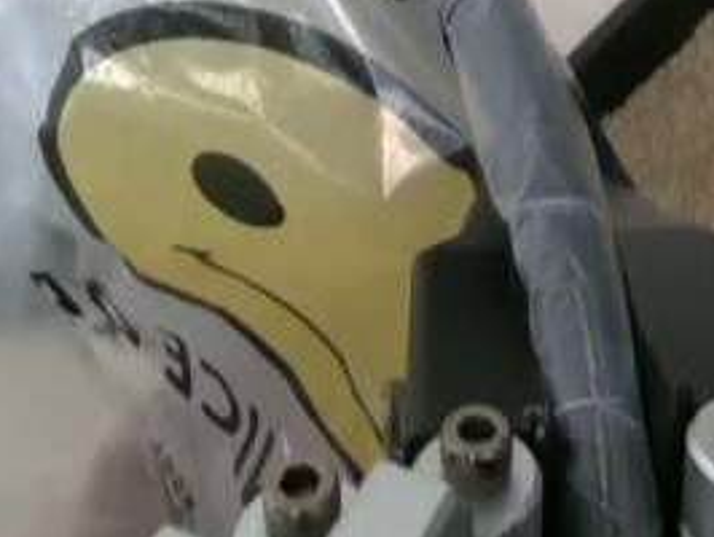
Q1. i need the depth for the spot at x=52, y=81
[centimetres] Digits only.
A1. 16.4

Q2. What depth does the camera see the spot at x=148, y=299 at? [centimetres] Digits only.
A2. 18.6

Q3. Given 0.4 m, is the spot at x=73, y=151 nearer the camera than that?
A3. Yes

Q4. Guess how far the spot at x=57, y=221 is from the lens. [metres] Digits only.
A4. 0.180

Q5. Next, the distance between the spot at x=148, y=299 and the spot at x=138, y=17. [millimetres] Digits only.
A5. 50

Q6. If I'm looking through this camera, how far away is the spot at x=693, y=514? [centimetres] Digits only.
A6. 9.1

